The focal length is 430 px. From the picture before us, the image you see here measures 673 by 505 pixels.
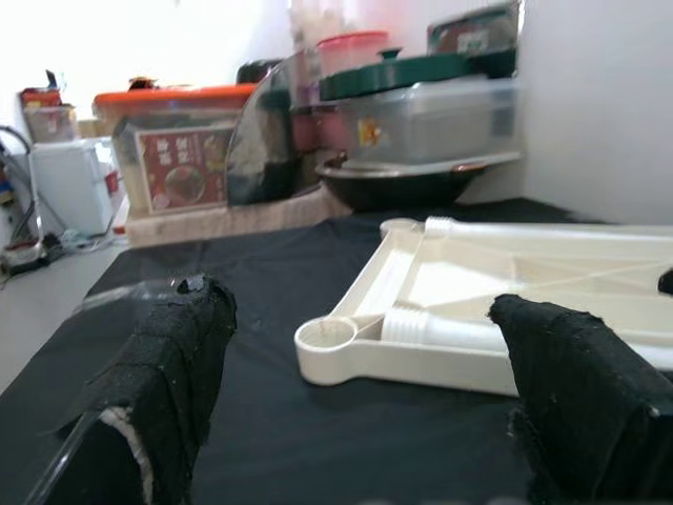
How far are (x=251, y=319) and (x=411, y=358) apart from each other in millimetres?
204

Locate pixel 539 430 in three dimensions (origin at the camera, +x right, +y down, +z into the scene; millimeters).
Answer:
(40, 36, 84)

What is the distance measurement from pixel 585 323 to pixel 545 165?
0.835 metres

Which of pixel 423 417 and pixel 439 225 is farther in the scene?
pixel 439 225

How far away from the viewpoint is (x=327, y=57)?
1.188 m

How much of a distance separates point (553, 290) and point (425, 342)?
18.2 cm

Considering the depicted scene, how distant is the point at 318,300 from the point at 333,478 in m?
0.254

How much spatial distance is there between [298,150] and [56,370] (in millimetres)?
824

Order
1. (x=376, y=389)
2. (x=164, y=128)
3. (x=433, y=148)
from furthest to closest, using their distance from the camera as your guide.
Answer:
(x=164, y=128)
(x=433, y=148)
(x=376, y=389)

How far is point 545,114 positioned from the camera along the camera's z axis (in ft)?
2.593

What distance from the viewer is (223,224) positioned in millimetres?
1017

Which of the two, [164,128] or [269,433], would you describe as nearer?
[269,433]

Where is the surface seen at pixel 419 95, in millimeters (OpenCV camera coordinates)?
(142, -277, 754)

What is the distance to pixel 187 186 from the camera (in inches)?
39.61

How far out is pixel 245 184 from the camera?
3.361 ft

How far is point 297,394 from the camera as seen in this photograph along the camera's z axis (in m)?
0.350

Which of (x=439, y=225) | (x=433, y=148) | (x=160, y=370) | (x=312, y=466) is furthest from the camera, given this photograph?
(x=433, y=148)

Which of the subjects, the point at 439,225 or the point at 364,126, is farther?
the point at 364,126

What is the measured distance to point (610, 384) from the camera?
6.5 cm

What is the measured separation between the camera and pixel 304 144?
113.3cm

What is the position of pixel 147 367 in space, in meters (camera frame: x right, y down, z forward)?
(-0.030, 0.018, 0.066)

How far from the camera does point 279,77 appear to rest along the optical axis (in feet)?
3.444

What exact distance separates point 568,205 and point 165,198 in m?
0.863
